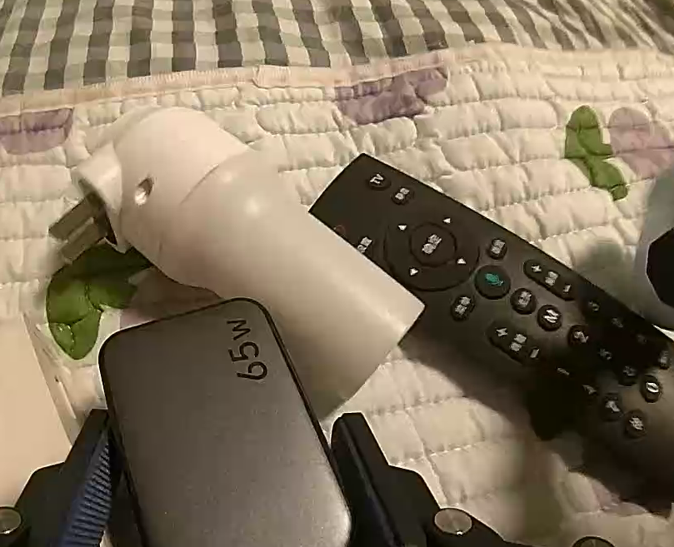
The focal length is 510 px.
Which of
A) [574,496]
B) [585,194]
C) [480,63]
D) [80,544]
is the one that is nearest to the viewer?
[80,544]

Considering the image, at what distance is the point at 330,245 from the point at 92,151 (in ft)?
0.303

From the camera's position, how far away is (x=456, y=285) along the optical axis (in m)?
0.139

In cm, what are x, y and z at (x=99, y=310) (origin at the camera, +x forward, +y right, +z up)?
(13.7, -6.8, -1.1)

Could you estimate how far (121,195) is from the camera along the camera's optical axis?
12.1 centimetres

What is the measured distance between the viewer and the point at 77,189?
151mm

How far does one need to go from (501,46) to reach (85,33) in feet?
0.594

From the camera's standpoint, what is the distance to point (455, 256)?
143mm

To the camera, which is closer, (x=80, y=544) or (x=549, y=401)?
(x=80, y=544)

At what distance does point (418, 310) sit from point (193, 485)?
0.066m

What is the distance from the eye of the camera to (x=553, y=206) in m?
0.166

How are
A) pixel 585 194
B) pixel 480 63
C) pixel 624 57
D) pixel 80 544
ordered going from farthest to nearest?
pixel 624 57 > pixel 480 63 > pixel 585 194 > pixel 80 544

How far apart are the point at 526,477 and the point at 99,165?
13.8 cm

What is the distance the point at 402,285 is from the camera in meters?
0.141

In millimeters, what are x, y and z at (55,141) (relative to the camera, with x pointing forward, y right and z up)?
(156, -97, 48)

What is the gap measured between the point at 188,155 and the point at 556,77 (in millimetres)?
164

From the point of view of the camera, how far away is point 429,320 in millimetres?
138

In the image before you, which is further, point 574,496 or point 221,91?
point 221,91

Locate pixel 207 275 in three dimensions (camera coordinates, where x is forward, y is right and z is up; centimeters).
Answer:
(12.3, -3.2, 0.0)

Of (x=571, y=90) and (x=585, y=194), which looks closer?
(x=585, y=194)

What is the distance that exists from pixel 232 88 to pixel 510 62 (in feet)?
0.382

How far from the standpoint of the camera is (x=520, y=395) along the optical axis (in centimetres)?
13.3

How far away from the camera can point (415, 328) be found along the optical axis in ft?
0.469
